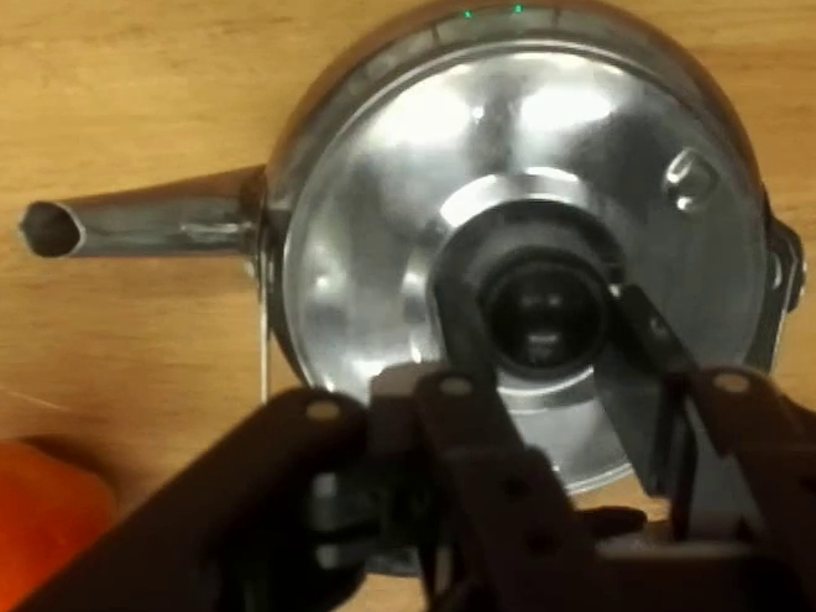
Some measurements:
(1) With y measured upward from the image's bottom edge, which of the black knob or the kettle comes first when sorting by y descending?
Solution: the kettle
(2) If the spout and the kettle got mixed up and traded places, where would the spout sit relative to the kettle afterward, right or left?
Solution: right
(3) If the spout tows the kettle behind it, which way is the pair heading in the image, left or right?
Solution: left
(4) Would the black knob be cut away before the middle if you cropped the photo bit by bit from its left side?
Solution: no
